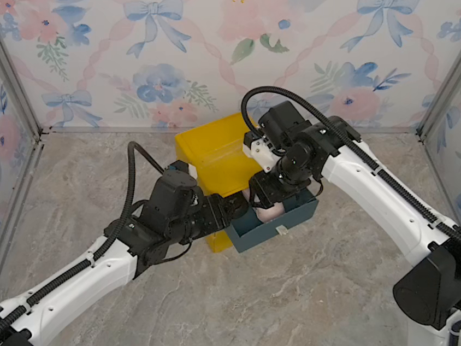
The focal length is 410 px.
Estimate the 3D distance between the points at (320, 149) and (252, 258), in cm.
45.8
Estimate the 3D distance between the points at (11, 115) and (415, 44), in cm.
110.8
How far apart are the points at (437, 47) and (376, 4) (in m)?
0.220
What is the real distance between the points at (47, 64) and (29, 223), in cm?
42.6
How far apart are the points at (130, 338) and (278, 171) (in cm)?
47.3
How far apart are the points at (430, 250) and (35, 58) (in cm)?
100.9
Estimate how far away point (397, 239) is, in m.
0.537
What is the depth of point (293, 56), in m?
1.082
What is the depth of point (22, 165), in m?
1.215
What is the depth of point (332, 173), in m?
0.588
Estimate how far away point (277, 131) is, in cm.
68.3
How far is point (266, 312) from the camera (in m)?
0.892
